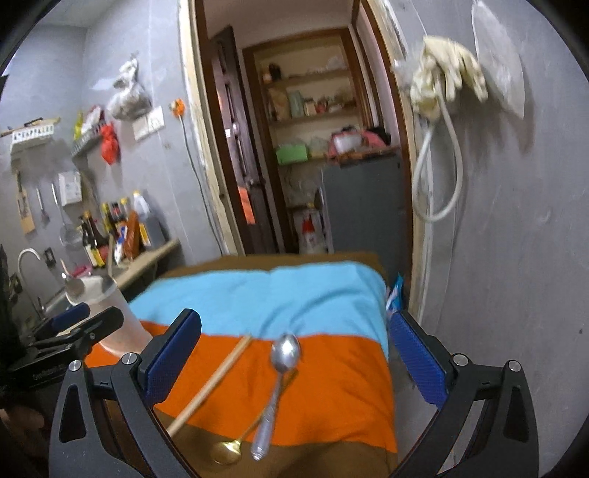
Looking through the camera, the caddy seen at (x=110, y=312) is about 13.1 cm away.
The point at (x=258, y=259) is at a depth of 49.5 cm.
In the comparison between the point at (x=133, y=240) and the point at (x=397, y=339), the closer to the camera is the point at (x=397, y=339).
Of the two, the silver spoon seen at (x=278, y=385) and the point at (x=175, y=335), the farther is the silver spoon seen at (x=278, y=385).
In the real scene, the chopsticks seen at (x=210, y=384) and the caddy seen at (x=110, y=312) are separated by 15.4 cm, point to point.
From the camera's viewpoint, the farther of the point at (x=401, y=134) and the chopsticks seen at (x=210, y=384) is the point at (x=401, y=134).
